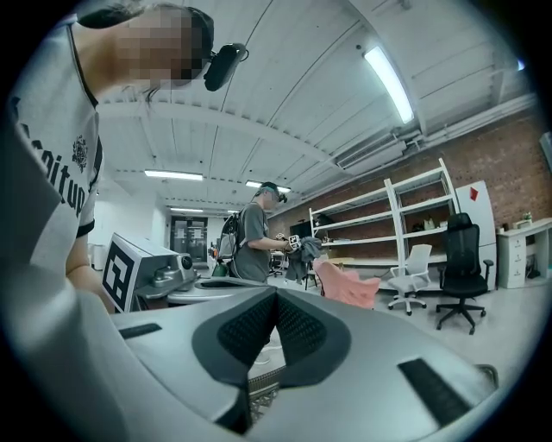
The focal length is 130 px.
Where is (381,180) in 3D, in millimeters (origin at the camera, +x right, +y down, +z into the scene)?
(2292, -868, 2322)

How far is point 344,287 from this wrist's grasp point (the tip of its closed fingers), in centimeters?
141.8

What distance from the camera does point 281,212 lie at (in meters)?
5.56

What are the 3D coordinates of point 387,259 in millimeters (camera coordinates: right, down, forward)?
(2020, 705, 1891)

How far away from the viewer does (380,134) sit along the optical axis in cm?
165.2

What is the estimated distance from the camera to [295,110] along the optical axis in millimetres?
1478

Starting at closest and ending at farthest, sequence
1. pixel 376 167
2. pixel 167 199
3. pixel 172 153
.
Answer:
pixel 172 153, pixel 376 167, pixel 167 199

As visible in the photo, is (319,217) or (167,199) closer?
(319,217)

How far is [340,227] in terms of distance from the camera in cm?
311.6

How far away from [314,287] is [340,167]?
8.935 ft

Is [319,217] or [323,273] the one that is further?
[319,217]

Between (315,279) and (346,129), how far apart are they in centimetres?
310.4

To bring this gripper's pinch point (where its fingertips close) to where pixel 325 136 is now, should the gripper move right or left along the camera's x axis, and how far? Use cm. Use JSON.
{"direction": "right", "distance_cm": 87.8}

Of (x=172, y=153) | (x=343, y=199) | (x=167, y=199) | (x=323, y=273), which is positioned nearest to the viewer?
(x=323, y=273)

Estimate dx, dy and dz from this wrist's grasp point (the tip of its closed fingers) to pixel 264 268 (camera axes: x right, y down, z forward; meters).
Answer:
(-0.081, 0.291, 0.804)

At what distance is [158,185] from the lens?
2956 mm

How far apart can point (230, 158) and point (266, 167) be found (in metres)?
0.87

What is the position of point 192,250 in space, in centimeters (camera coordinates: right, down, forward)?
(-332.1, 119.7, 458.8)

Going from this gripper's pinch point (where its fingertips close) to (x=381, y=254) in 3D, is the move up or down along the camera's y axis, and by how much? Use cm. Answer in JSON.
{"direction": "down", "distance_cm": 61.5}

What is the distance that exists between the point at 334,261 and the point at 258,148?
8.743 feet

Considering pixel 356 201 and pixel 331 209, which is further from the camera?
pixel 331 209

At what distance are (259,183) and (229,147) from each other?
98.9 cm

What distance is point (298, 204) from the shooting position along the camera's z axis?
4717 millimetres

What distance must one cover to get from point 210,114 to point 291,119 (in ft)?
3.79

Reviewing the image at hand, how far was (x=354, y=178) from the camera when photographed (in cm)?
286.2

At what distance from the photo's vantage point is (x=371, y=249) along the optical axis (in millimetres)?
2338

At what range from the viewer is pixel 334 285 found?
4.037ft
